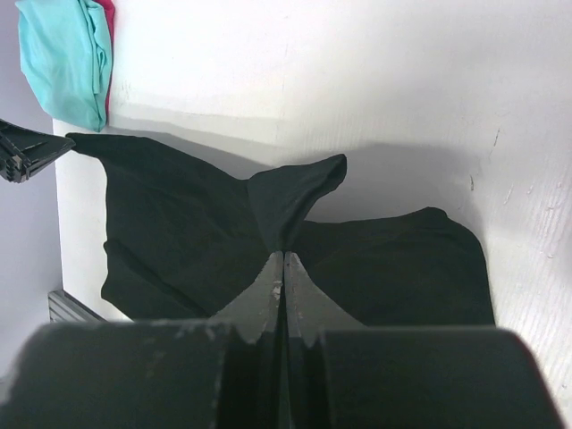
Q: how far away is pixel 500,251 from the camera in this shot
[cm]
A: 31.2 centimetres
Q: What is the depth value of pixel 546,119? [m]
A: 0.277 metres
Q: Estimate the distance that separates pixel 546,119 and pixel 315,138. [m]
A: 0.212 metres
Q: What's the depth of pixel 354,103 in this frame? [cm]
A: 36.2 centimetres
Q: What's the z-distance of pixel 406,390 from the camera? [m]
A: 0.030 metres
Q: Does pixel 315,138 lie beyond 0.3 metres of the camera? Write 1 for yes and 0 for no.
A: 1
